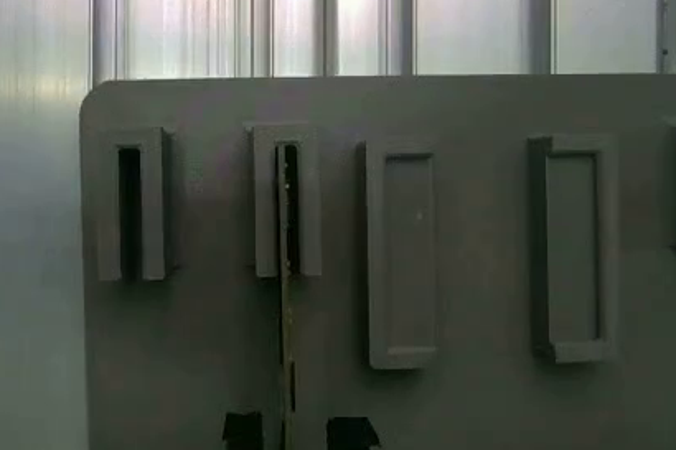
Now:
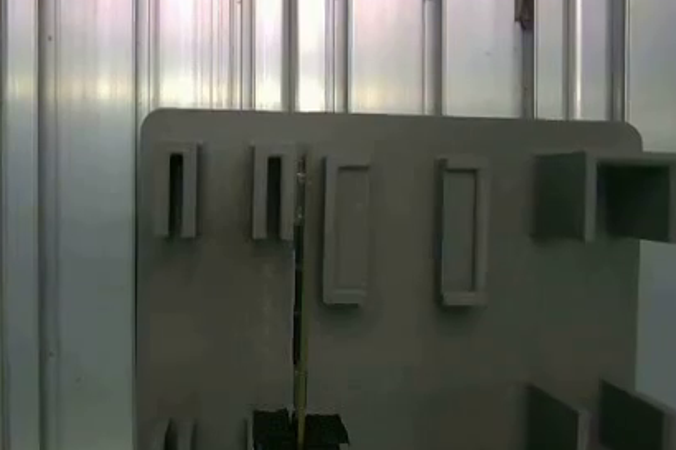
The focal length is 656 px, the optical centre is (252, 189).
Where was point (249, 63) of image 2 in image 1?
[265, 10]
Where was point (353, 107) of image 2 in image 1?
[420, 75]
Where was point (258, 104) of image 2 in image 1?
[278, 70]
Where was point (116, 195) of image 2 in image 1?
[65, 206]
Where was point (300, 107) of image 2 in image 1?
[342, 74]
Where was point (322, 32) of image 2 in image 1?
out of view
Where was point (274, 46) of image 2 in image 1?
out of view
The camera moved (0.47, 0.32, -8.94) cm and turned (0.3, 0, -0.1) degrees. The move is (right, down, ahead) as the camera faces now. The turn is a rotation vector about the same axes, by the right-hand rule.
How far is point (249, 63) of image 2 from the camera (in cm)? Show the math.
Match in image 1: (265, 10)
Lens distortion: small
Without the rotation = (265, 10) rotated by (-0.3, 0, 0.1) degrees = (265, 14)
Shift in y = 14 − 63 = -49 px
Pixels from centre = 14 − 189 = -175 px
Depth = (focal length × move down − pixels from centre × move ahead) / shift = (656 × 0.32 − (-175) × (-8.94)) / (-49) = (209.92 − 1564.5) / (-49) = -1354.58 / (-49) = 27.6 cm
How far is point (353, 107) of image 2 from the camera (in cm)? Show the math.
Match in image 1: (420, 75)
Lens distortion: small
Without the rotation = (420, 75) rotated by (-0.3, 0, 0.1) degrees = (420, 79)
Shift in x = 420 − 353 = 67 px
Pixels from centre = 420 − 252 = 168 px
Depth = (focal length × move right − pixels from centre × move ahead) / shift = (656 × 0.47 − 168 × (-8.94)) / 67 = (308.32 − (-1501.92)) / 67 = 1810.24 / 67 = 27.0 cm
